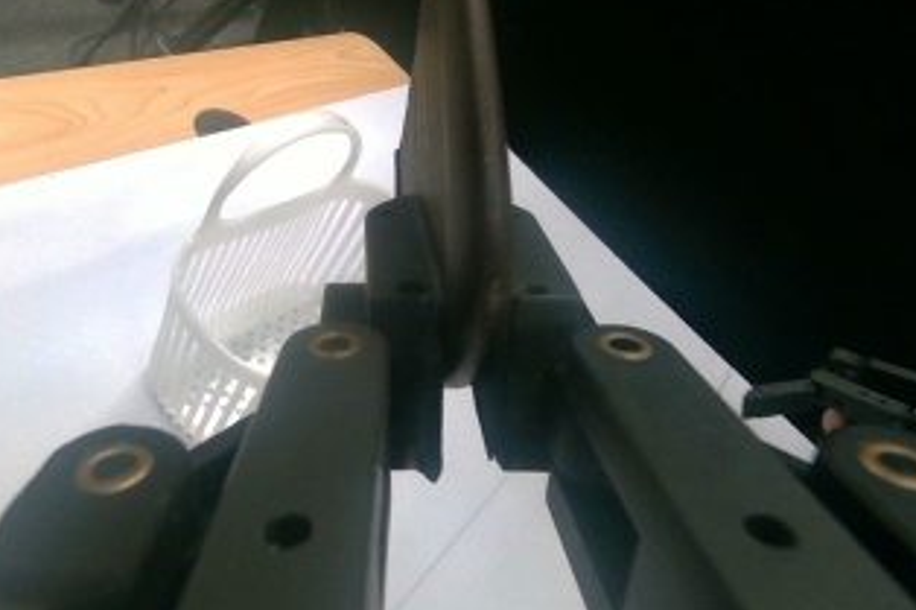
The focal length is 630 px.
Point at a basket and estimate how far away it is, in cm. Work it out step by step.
Position in the image: (258, 261)
Endpoints: (154, 395), (360, 145)
Size in the image = sqrt((360 - 154)^2 + (395 - 145)^2) = 324 px
Physical size ≈ 15.1 cm
Depth = focal length * physical size / size in the image = 630 * 15.1 / 324 = 29.4 cm
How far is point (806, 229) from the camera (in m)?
0.710
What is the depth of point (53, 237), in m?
0.335
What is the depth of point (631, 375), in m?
0.074
